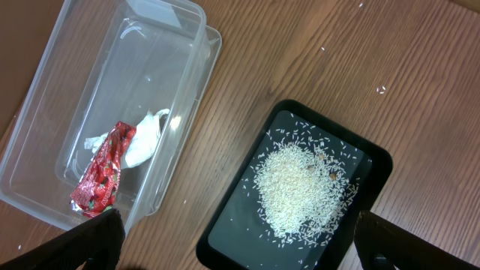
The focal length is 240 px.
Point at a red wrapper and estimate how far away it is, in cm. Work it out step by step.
Position in the image: (94, 193)
Endpoints: (83, 213), (135, 128)
Apparent size = sqrt((135 - 83)**2 + (213 - 128)**2) = 100 px
True size ~ 13.1 cm
Distance from the camera = focal length * true size / apparent size = 240 * 13.1 / 100 = 31.4 cm
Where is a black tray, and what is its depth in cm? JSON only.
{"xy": [232, 248], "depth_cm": 38.2}
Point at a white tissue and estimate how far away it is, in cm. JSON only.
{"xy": [140, 150], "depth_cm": 36.3}
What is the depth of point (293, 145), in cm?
38.1
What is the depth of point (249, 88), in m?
0.392
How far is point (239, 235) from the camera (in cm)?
38.2
